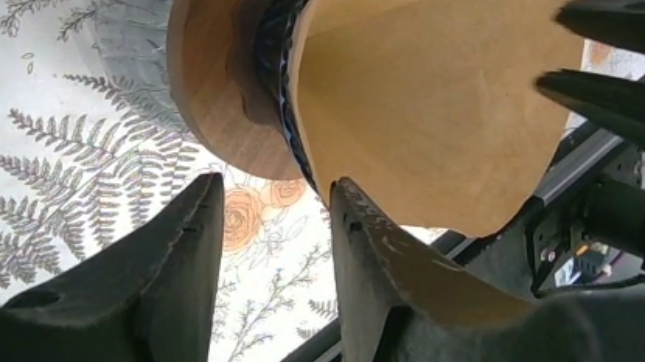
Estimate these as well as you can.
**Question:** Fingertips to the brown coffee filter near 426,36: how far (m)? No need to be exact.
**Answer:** Measured at the fingertips, my distance to the brown coffee filter near 426,36 is 0.08 metres.

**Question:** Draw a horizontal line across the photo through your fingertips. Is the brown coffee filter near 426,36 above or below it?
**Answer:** The brown coffee filter near 426,36 appears above the fingertips in the photo.

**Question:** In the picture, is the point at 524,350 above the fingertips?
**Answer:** No.

